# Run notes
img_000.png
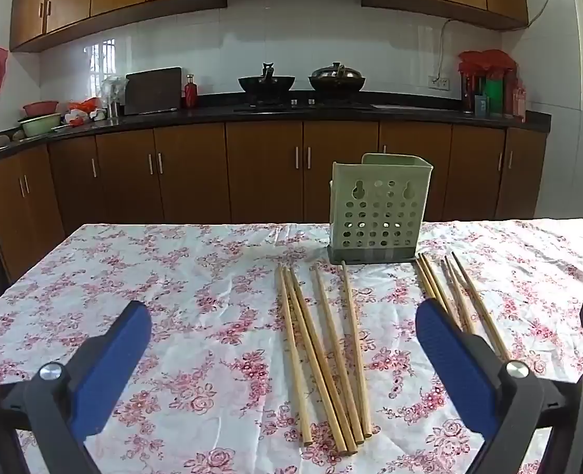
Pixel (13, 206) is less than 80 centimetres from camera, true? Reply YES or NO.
NO
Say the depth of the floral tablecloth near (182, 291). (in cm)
37.4 centimetres
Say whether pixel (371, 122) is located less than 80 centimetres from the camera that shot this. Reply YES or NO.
NO
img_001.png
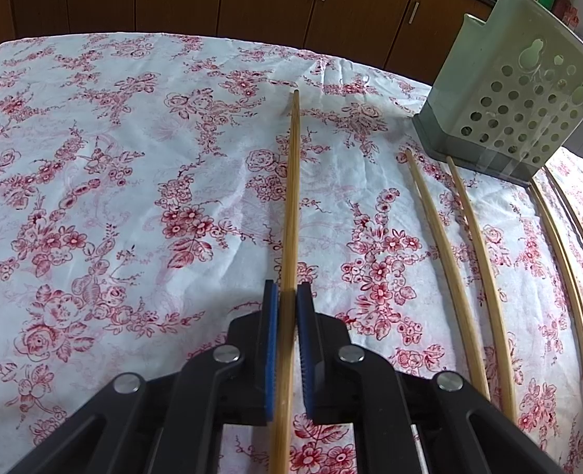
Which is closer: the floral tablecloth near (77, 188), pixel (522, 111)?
The floral tablecloth near (77, 188)
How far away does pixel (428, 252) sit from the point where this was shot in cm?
16.2 centimetres
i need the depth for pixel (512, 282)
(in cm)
16.3 centimetres
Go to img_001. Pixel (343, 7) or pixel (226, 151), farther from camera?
Pixel (343, 7)
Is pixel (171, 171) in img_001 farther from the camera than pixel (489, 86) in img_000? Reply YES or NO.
NO
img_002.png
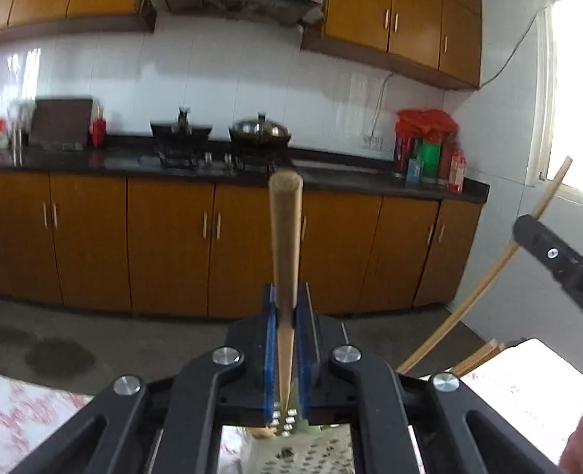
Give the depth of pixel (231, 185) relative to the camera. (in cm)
127.9 centimetres
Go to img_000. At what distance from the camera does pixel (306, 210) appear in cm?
161.8 centimetres
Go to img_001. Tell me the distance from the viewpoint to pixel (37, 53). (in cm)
20.4 centimetres
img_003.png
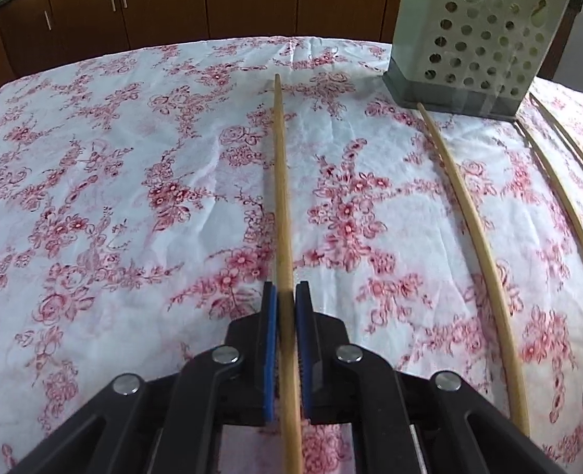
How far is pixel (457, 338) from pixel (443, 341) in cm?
0.7 centimetres
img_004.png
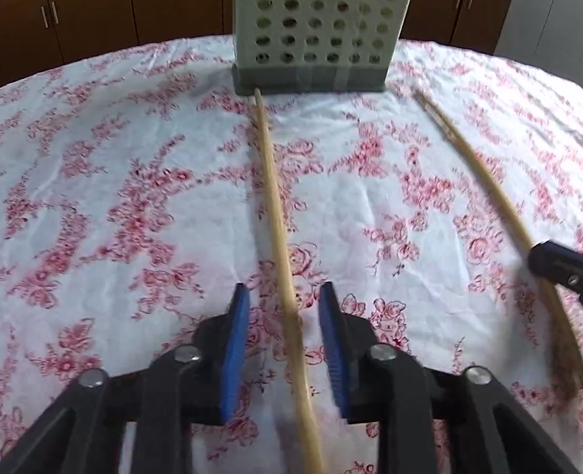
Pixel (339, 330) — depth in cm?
9.2 centimetres
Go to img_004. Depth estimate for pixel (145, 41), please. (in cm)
105.1 centimetres
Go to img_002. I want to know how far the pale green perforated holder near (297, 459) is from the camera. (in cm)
23.8 centimetres
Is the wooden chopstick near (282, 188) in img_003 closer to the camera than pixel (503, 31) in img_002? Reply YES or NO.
YES
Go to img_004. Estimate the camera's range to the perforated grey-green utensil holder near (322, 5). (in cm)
17.1 centimetres
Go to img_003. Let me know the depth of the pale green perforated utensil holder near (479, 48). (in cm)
17.2 centimetres
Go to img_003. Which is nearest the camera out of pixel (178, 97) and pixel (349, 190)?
Pixel (349, 190)
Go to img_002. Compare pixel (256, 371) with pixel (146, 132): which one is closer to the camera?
Pixel (256, 371)
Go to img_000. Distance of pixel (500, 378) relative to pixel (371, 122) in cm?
152.1 centimetres
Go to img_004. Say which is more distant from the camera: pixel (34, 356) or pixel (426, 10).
Pixel (426, 10)
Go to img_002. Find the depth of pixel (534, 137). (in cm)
128.7 centimetres
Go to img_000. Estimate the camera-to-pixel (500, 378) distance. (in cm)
6.5 centimetres
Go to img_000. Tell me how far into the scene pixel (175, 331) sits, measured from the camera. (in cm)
30.8 centimetres
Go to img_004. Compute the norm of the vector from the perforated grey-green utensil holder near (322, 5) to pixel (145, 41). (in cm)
126.6 centimetres
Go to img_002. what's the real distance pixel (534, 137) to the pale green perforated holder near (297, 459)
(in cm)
181.3 centimetres
